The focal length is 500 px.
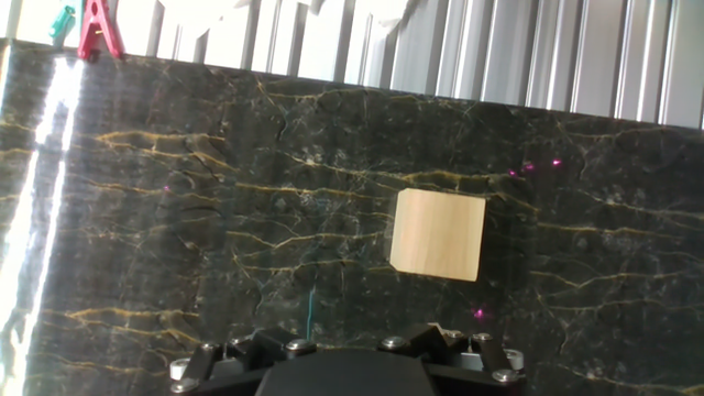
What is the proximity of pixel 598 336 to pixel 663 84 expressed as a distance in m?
0.23

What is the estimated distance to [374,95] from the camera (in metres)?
0.43

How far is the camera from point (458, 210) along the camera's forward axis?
365mm

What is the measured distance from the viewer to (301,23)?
1.405 ft

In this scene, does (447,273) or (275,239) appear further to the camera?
(275,239)

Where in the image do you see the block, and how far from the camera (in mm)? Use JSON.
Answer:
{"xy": [438, 233], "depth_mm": 364}

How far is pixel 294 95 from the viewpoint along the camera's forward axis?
1.391 feet

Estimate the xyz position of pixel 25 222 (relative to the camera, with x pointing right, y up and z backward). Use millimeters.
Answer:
(-272, -24, -411)

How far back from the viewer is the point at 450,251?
363mm

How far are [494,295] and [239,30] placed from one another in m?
0.31

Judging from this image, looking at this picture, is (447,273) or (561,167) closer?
(447,273)

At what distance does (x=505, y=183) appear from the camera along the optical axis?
1.395 ft

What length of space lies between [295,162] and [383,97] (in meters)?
0.09

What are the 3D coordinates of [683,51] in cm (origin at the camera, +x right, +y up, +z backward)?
(28.8, 12.5, -43.7)

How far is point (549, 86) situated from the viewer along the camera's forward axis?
1.416ft

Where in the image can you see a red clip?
(96,10)

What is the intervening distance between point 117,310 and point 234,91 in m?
0.20

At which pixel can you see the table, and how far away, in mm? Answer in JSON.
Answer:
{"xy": [197, 188], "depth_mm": 417}

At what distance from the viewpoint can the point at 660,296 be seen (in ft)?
1.39
